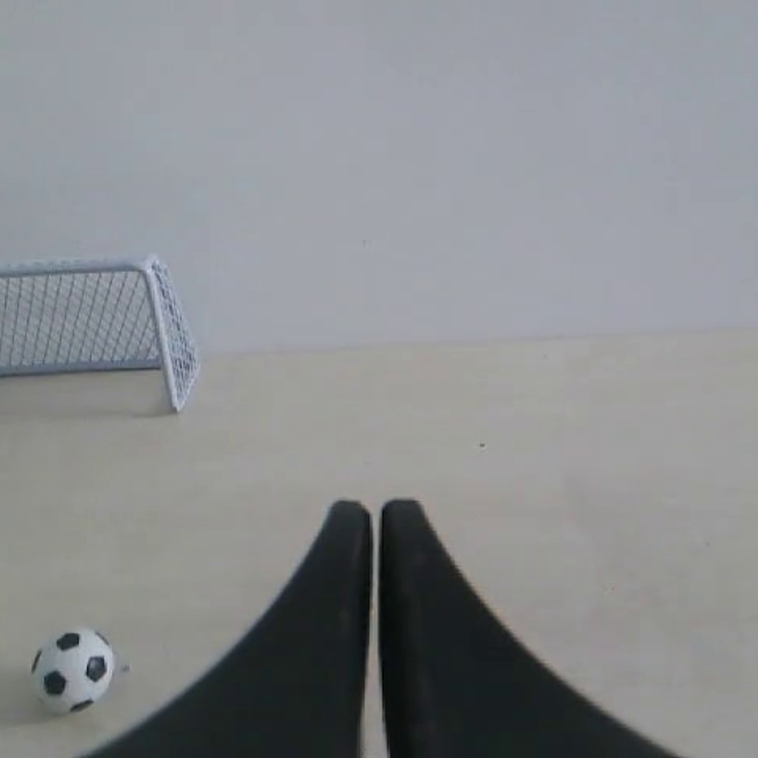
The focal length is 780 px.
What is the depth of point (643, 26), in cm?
57.5
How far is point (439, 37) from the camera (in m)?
0.58
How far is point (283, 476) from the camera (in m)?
0.52
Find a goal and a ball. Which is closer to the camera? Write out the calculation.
Goal: pixel (41, 324), depth ≈ 66.8 cm
Ball: pixel (76, 671), depth ≈ 34.7 cm
Compare the depths: 34.7 < 66.8
Closer to the camera: ball
